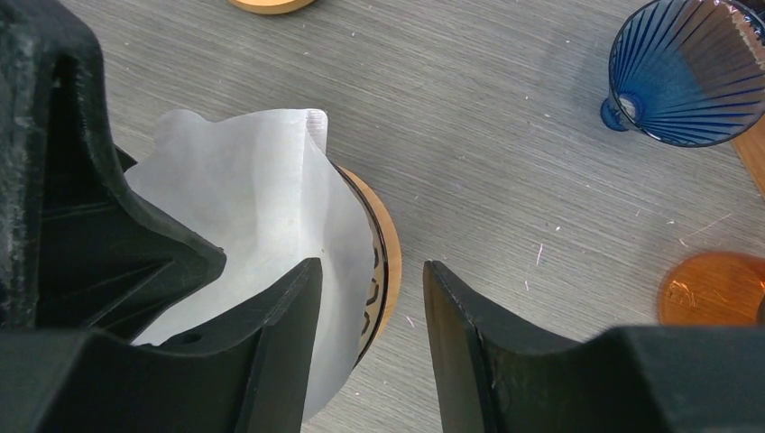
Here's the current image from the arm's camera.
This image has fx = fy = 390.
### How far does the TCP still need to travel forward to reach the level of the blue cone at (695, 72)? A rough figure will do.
Approx. 6 in.

